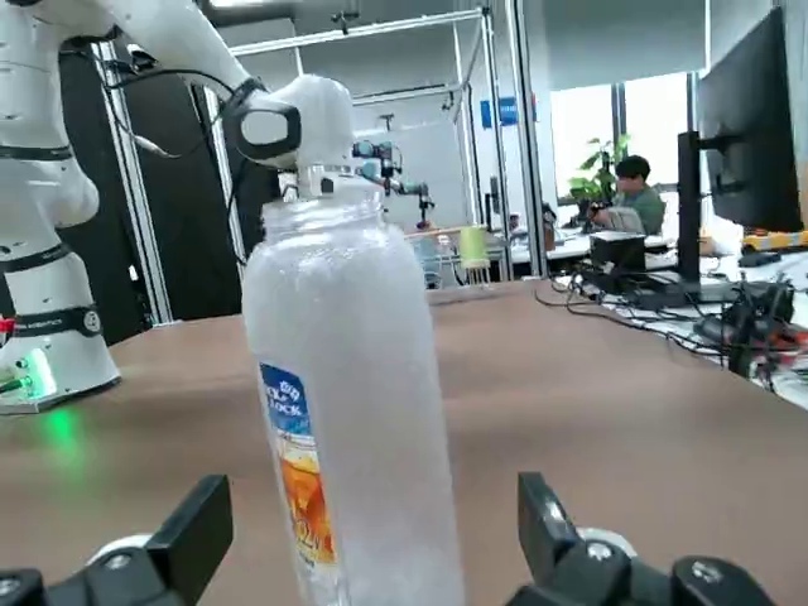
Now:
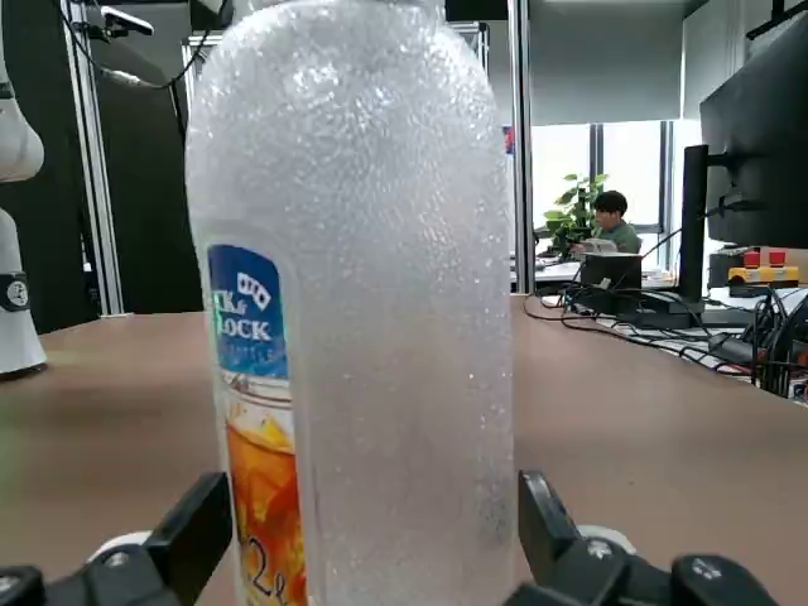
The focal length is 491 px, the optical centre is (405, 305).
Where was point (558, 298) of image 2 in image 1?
[570, 279]
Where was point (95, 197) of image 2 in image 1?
[137, 216]
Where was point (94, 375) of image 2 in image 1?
[161, 385]
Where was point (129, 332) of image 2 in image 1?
[180, 340]
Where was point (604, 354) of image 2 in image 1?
[599, 340]
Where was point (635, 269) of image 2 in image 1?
[637, 251]
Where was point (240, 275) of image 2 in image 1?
[282, 383]
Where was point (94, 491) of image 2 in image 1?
[183, 485]
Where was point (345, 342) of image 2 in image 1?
[338, 415]
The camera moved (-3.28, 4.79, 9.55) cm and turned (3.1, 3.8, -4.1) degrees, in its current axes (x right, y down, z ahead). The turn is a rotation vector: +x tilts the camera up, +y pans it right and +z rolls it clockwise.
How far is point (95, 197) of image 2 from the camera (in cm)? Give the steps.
Match in image 1: (137, 216)
Lens distortion: small
Without the rotation = (137, 216) rotated by (-3.1, -3.8, 4.1) degrees = (102, 220)
Disparity in y = 220 - 197 = 23 px
Pixels from centre = 220 - 305 = -85 px
Depth = (focal length * move down - pixels from centre * move ahead) / disparity = (491 * 4.79 - (-85) * 9.55) / 23 = (2351.89 - (-811.75)) / 23 = 3163.64 / 23 = 137.5 cm
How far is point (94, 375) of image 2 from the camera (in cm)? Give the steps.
Match in image 1: (161, 385)
Lens distortion: small
Without the rotation = (161, 385) rotated by (-3.1, -3.8, 4.1) degrees = (110, 396)
Disparity in y = 396 - 375 = 21 px
Pixels from centre = 396 - 305 = 91 px
Depth = (focal length * move down - pixels from centre * move ahead) / disparity = (491 * 4.79 - 91 * 9.55) / 21 = (2351.89 - 869.05) / 21 = 1482.84 / 21 = 70.6 cm
